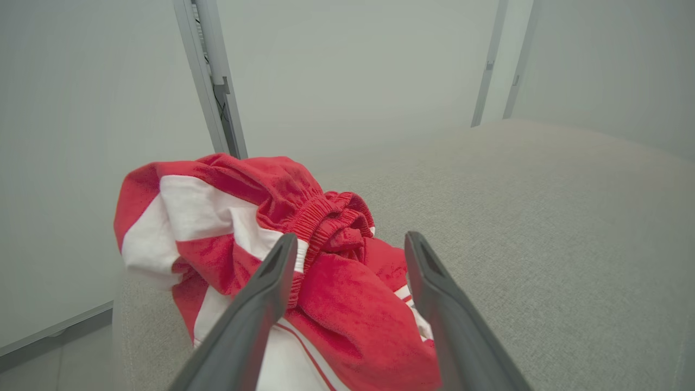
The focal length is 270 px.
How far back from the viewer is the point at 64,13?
374 millimetres

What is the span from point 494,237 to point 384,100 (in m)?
0.696

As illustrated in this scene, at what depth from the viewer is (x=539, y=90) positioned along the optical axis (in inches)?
36.77

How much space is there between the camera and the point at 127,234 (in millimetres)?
144

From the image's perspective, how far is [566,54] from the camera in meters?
0.832

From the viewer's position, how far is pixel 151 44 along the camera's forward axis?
0.459 m

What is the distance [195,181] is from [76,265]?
644mm

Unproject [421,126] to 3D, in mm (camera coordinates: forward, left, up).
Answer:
(1006, -277, 348)

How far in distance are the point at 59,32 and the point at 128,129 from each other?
0.169 metres

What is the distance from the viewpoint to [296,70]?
63.7cm

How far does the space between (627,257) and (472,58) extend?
3.297ft

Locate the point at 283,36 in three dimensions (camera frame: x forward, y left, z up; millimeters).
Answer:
(583, 145, 404)

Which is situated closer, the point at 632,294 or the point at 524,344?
the point at 524,344

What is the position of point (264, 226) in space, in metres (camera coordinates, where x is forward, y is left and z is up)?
(0.152, 0.048, -0.005)

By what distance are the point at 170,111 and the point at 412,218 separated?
53.3 cm

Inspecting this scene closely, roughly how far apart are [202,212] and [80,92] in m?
0.515

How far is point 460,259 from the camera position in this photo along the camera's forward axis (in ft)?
0.790

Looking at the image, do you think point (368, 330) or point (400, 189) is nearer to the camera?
point (368, 330)

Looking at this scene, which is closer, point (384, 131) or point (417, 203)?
point (417, 203)

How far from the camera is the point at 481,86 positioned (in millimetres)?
1109

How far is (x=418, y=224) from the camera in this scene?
0.284 metres

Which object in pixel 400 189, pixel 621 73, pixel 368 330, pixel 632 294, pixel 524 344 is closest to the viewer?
pixel 368 330

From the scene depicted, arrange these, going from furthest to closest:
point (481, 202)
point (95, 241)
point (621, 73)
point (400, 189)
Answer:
point (621, 73) > point (95, 241) > point (400, 189) > point (481, 202)
